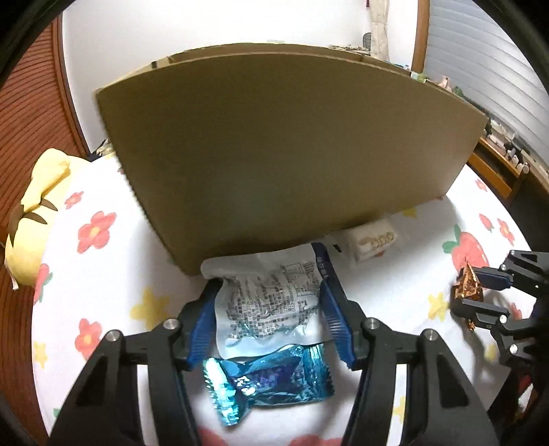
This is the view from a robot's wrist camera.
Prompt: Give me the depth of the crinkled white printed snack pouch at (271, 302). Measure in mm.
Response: It's roughly 105 millimetres from the lens.

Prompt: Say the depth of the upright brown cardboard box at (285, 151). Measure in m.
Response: It's about 0.081 metres away.

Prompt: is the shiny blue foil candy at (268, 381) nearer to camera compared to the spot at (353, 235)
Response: yes

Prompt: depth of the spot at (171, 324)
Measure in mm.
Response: 75 millimetres from the camera.

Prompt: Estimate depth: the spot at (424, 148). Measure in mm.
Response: The spot at (424, 148) sits about 108 millimetres away.

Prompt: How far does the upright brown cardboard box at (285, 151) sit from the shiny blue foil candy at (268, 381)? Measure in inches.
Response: My estimate is 4.2 inches.

